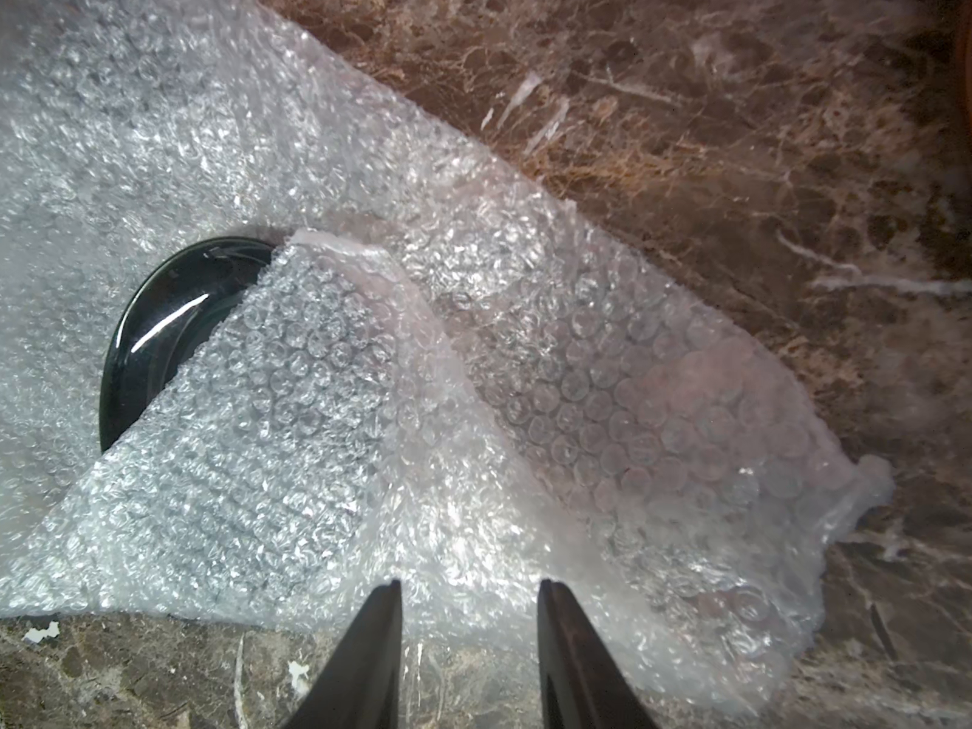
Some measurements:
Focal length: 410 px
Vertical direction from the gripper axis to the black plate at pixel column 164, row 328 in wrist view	up
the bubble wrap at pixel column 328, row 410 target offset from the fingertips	5 cm to the left / 0 cm up / 7 cm forward
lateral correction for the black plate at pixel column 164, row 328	left
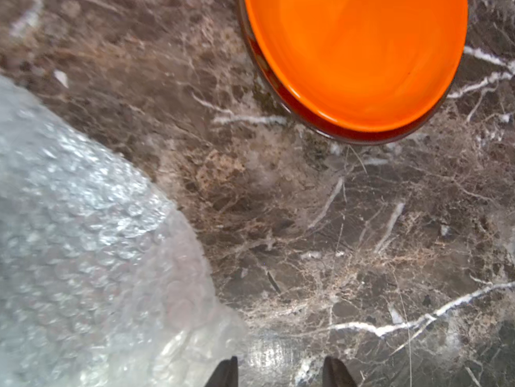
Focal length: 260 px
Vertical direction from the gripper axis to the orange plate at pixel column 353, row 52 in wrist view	up
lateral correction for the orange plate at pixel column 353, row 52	right
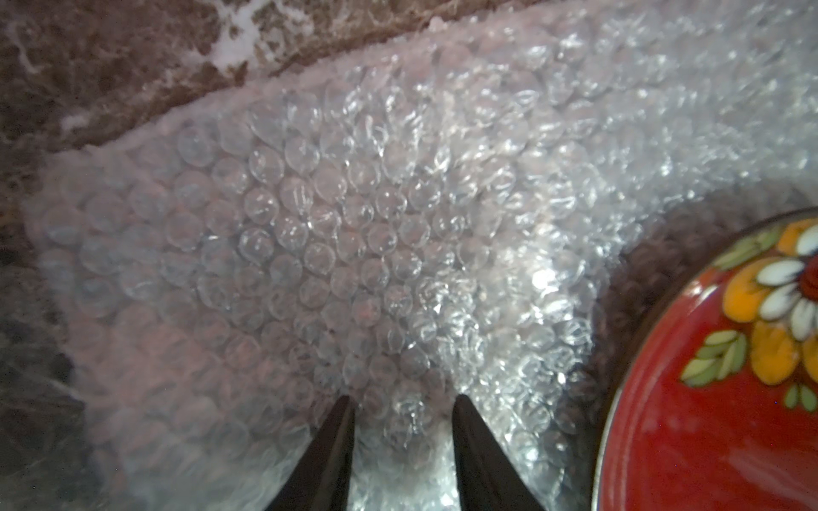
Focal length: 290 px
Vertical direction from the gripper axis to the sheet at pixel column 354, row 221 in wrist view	up
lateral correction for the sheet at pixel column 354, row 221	left
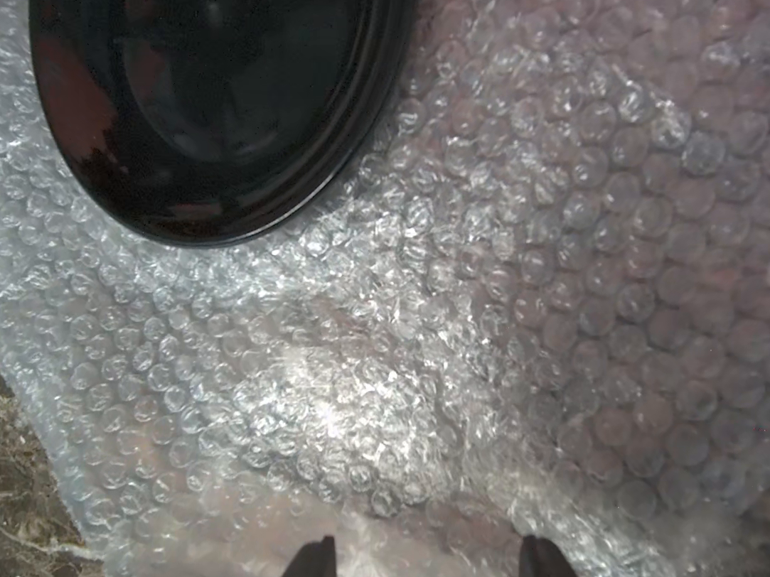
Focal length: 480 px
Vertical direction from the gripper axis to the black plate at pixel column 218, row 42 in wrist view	up
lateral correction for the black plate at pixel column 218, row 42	left
